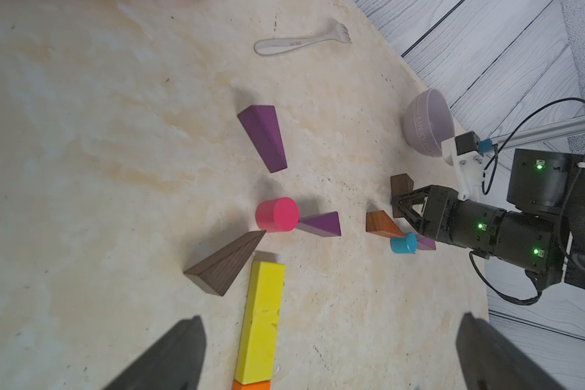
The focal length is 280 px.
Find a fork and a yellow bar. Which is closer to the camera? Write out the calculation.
Fork: at (267, 48), depth ≈ 31.9 cm
Yellow bar: at (261, 317), depth ≈ 24.5 cm
Comparison: 24.5 < 31.9
Answer: yellow bar
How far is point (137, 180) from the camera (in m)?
0.209
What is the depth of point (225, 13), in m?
0.288
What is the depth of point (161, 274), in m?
0.209
